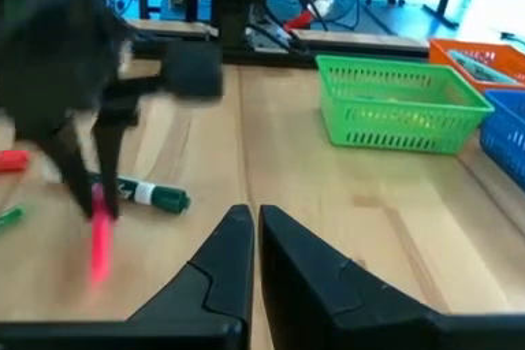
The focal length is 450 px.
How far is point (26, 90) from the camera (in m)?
0.222
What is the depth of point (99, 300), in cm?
26.6
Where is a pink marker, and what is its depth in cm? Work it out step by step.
Location: (103, 223)
Edges: (99, 281), (102, 193)
Span in the image = sqrt((102 - 99)^2 + (281 - 193)^2) = 88 px
Actual span ≈ 5.8 cm
Depth = focal length * actual span / span in the image = 450 * 5.8 / 88 = 29.7 cm
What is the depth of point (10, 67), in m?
0.215
